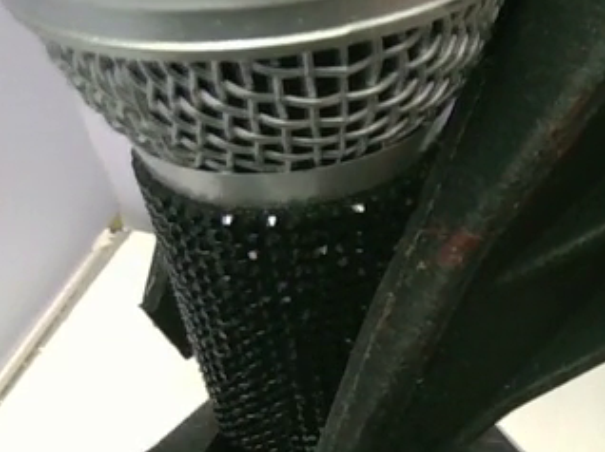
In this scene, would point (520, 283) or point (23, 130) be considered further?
point (23, 130)

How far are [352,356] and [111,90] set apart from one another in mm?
40

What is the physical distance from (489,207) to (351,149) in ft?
0.051

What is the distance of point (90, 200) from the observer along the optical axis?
0.828m

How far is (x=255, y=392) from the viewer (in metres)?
0.096

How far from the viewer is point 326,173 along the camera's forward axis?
7.7 centimetres

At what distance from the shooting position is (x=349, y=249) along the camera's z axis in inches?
3.24

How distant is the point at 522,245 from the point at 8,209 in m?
0.693

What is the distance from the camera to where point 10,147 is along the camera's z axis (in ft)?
2.317

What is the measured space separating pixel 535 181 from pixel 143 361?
66.4cm

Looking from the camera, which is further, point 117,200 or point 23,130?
point 117,200

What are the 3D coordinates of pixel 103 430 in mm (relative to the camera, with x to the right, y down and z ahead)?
(-172, 178, 649)

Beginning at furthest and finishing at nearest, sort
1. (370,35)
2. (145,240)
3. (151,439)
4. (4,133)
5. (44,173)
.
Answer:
(145,240)
(44,173)
(4,133)
(151,439)
(370,35)

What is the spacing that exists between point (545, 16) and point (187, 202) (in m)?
0.041

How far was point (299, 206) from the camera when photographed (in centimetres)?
7.8

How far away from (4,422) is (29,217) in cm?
19.5

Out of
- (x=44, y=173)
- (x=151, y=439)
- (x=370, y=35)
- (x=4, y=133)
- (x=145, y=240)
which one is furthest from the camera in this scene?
(x=145, y=240)

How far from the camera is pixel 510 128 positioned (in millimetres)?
75

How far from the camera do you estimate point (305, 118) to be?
0.070 metres

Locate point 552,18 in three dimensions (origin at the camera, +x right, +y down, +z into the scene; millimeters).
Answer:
(24, -20, 72)

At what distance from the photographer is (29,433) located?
0.655 meters

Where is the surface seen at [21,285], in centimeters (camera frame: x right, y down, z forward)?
(-26.8, 6.0, 74.2)
